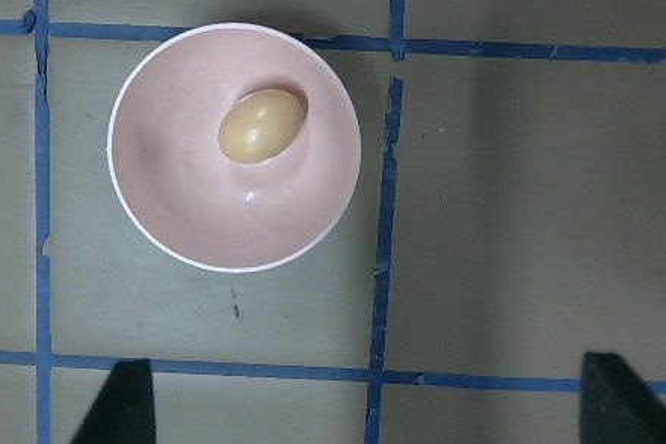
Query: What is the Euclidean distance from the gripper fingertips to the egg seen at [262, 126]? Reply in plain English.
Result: Measured from the fingertips, the egg seen at [262, 126] is 295 mm away.
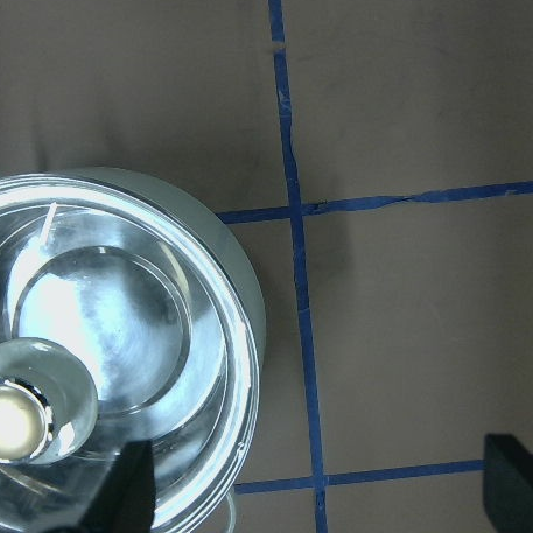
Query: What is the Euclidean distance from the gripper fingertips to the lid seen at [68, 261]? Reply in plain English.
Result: Measured from the fingertips, the lid seen at [68, 261] is 302 mm away.
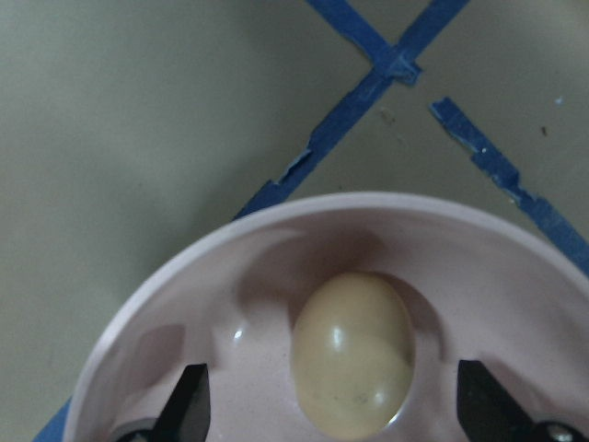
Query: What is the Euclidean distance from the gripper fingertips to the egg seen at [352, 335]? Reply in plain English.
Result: Measured from the fingertips, the egg seen at [352, 335] is 32 mm away.
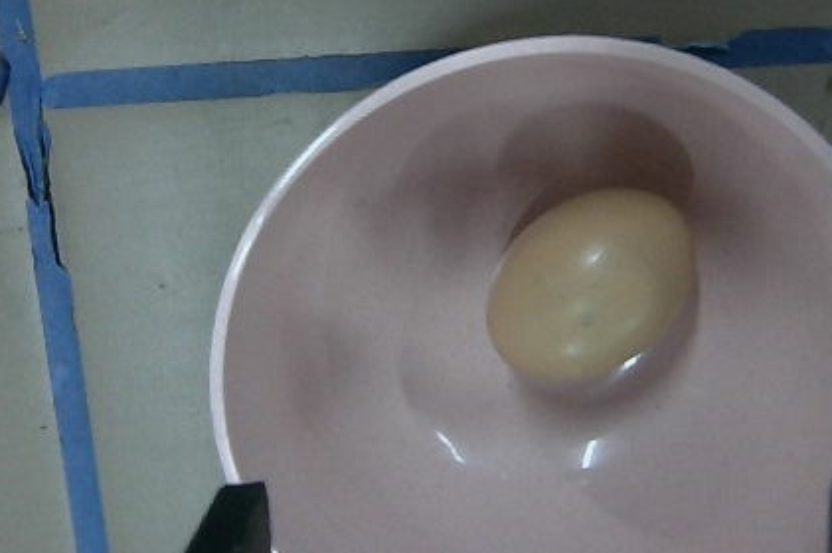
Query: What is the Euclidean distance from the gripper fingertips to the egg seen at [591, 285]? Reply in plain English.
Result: Measured from the fingertips, the egg seen at [591, 285] is 67 mm away.
